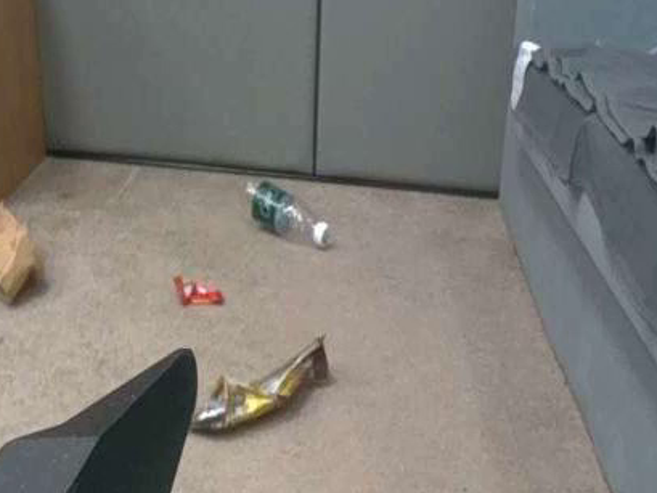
How much extra depth does the surface at (350, 150) have over the surface at (13, 252) in m? No need to be exact. Tell me briefly.
=> The surface at (350, 150) sits deeper in the scene than the surface at (13, 252), by 0.4m.
How much extra depth does the surface at (174, 81) have over the surface at (588, 110) in m? No need to be exact. Tell me briefly.
=> The surface at (174, 81) sits deeper in the scene than the surface at (588, 110), by 0.7m.
How much extra depth does the surface at (355, 42) have over the surface at (280, 423) in m? No need to be exact. Tell me briefly.
=> The surface at (355, 42) sits deeper in the scene than the surface at (280, 423), by 0.6m.
For this image, determine the depth of the surface at (18, 50). [m] No need to be exact. Tell me briefly.
=> The camera sees the surface at (18, 50) at a depth of 1.5m.
Roughly how far is the surface at (13, 252) from the surface at (174, 81) in the actual scene in m? No need to be exact. Tell me briefly.
=> The surface at (13, 252) and the surface at (174, 81) are 0.5m apart.
I need the actual distance from the surface at (280, 423) to the surface at (350, 150), not the on-screen one. [m] No need to be exact. Tell me briefly.
=> Measured point to point, the surface at (280, 423) and the surface at (350, 150) are 0.7m apart.
